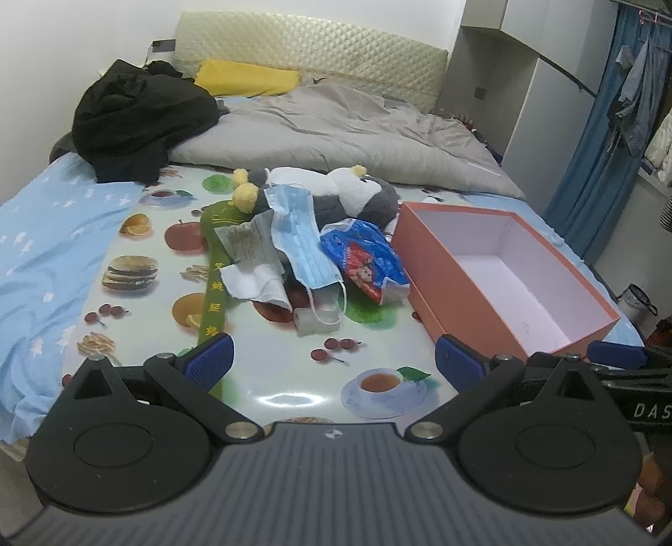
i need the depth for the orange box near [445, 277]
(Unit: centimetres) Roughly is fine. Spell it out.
Forty-two centimetres.
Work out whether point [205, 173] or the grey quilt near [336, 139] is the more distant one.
The grey quilt near [336, 139].
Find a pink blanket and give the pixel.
Not found.
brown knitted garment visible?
No.
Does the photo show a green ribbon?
Yes.
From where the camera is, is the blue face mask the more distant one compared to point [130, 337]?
Yes.
